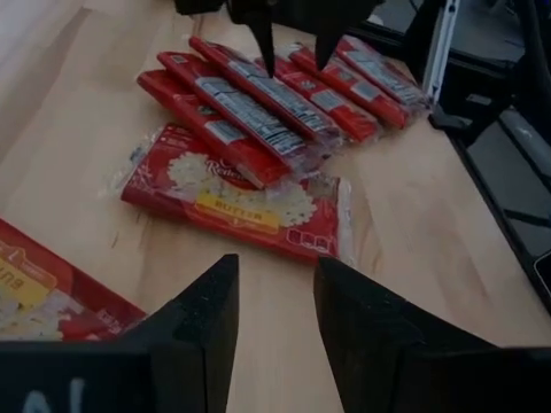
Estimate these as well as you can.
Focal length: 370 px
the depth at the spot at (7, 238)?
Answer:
about 19.8 cm
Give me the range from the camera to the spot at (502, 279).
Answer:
about 33.0 cm
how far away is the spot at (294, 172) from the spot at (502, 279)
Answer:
about 20.2 cm
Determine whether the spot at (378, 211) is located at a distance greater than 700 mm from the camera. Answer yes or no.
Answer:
no
